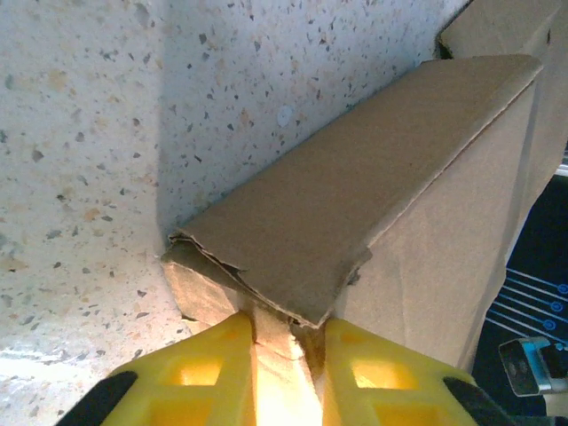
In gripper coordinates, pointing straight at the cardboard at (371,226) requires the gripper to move up.
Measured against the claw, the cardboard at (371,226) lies right.
